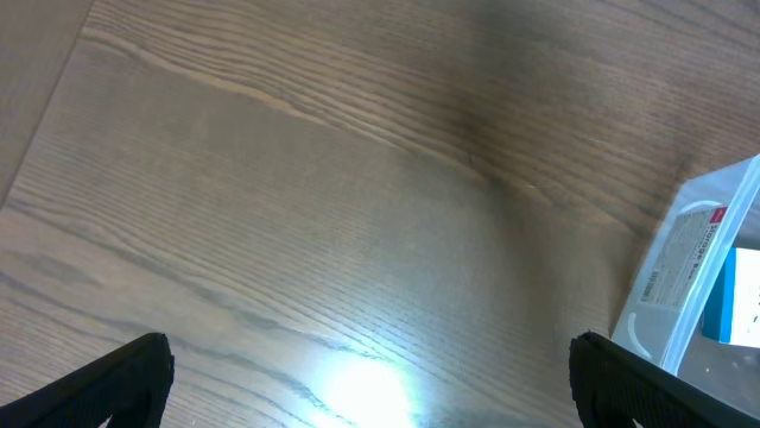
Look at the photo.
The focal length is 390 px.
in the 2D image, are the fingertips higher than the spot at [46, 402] yes
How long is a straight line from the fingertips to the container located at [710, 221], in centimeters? 29.5 cm
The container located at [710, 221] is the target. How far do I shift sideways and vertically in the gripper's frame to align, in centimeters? right 23.4 cm; down 5.2 cm
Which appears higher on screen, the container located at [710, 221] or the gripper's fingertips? the container located at [710, 221]
